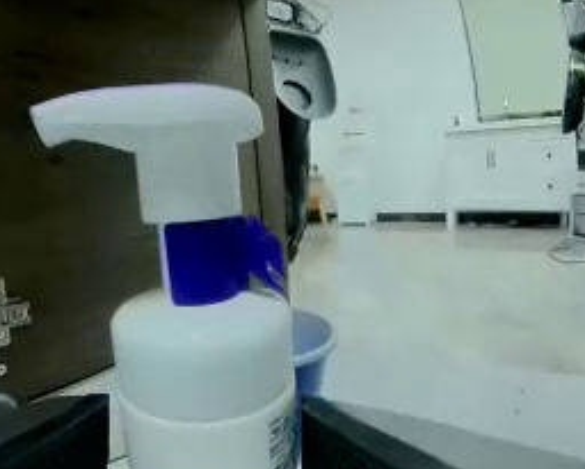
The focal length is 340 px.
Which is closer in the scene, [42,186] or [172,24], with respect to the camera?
[42,186]

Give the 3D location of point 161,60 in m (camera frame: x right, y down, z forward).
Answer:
(-0.127, -0.180, 0.311)

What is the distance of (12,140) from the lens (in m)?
0.185

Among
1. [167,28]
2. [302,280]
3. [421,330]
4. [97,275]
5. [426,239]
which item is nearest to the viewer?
[97,275]

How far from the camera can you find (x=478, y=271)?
1478 millimetres

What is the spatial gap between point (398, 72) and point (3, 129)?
12.018ft

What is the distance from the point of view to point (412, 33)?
3157mm

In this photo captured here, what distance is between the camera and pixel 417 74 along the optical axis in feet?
10.505

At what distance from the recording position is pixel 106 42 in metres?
0.252

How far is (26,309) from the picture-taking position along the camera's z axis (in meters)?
0.196

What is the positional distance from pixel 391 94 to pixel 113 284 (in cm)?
356.4

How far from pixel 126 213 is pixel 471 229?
2854 mm

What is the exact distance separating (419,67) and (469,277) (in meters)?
2.561

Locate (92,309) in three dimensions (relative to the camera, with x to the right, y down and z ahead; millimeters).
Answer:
(-162, 64, 248)

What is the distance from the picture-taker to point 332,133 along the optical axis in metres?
3.661

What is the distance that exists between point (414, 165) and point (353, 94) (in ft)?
3.098

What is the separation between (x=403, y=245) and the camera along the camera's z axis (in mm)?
2173

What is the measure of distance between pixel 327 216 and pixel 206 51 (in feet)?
11.315

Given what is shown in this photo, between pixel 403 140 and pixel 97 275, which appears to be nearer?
pixel 97 275

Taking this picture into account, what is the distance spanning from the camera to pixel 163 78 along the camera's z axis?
12.35 inches

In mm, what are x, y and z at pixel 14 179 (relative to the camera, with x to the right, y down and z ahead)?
(-191, -40, 188)

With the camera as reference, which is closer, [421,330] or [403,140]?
[421,330]

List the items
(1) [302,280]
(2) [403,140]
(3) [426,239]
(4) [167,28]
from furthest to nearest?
(2) [403,140], (3) [426,239], (1) [302,280], (4) [167,28]
